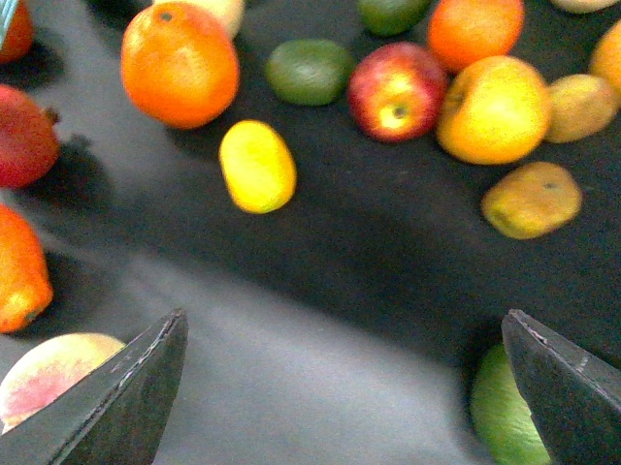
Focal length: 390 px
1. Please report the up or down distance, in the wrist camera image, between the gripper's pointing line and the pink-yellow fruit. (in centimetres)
Down 10.9 centimeters.
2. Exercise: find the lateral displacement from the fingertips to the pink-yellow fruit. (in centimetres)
Left 16.0 centimeters.
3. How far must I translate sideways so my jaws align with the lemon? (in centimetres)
Left 4.9 centimeters.
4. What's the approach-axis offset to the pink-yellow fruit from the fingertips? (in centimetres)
Approx. 7.6 centimeters.
